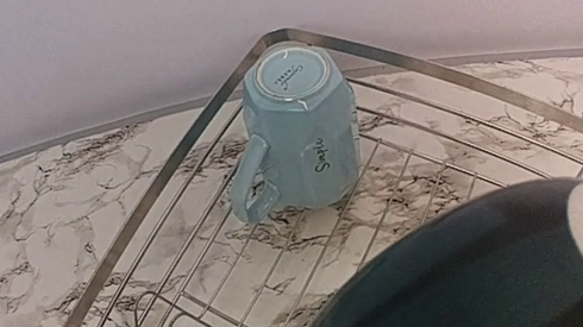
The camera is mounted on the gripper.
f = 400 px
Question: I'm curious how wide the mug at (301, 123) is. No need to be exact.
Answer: around 7cm

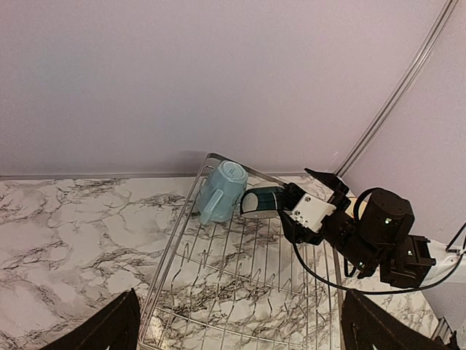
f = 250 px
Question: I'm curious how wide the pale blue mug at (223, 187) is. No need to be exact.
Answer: around 7cm

